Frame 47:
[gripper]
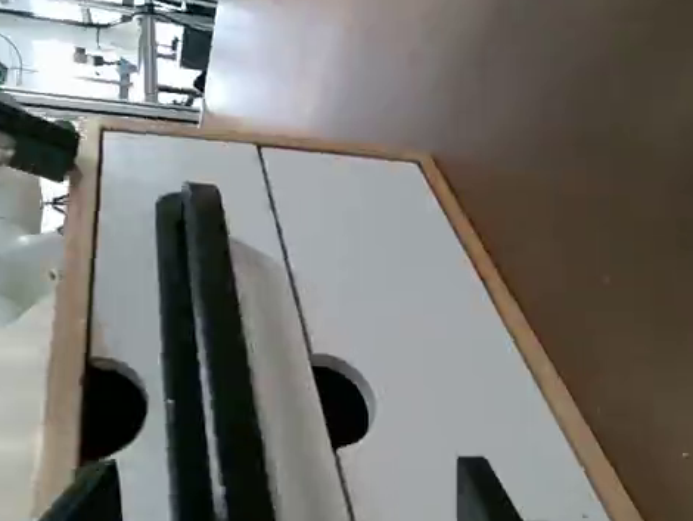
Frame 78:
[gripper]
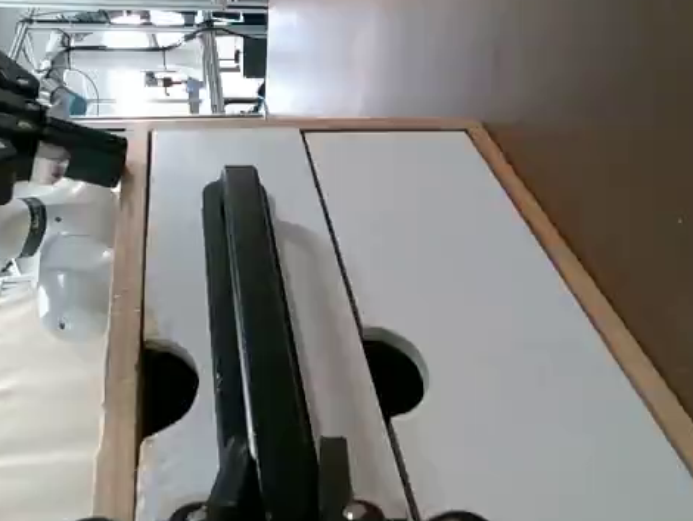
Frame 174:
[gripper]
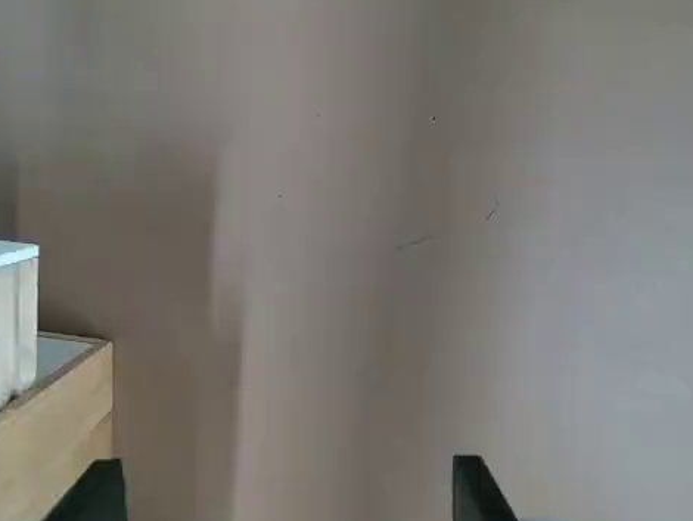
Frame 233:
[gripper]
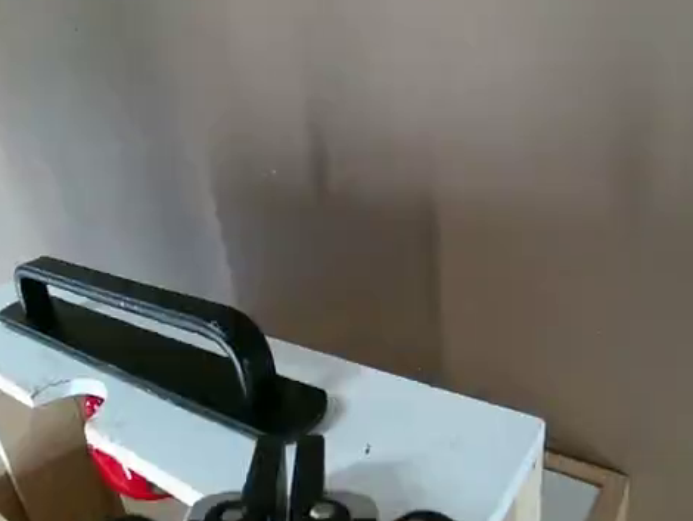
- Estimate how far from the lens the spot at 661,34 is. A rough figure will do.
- The spot at 661,34 appears at a camera distance of 216 mm.
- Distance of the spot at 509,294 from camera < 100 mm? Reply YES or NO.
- NO.
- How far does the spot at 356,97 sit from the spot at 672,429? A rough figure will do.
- In the real scene, the spot at 672,429 and the spot at 356,97 are separated by 226 mm, point to point.
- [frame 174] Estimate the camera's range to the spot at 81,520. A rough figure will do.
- Measured from the camera, the spot at 81,520 is 113 mm away.
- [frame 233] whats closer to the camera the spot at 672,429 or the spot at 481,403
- Between the spot at 672,429 and the spot at 481,403, the lens is nearest to the spot at 481,403.
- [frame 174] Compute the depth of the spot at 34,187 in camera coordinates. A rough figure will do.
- The spot at 34,187 lies at roughly 546 mm from the camera.
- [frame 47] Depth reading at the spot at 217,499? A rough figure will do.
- From where the picture was taken, the spot at 217,499 is about 144 mm away.
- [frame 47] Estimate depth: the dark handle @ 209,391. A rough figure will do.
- The dark handle @ 209,391 has a depth from the camera of 163 mm.
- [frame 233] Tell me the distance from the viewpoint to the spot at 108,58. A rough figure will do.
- Relative to the camera, the spot at 108,58 sits at a depth of 414 mm.
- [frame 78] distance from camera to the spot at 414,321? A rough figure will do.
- The distance from the camera to the spot at 414,321 comes out to 223 mm.
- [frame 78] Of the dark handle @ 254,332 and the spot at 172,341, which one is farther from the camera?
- Checking the spot at 172,341 against the dark handle @ 254,332, the farther from the camera turns out to be the spot at 172,341.
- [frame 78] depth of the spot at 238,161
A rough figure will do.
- The z-distance from the camera to the spot at 238,161 is 288 mm.
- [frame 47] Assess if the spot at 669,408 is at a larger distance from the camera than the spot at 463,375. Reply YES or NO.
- NO.
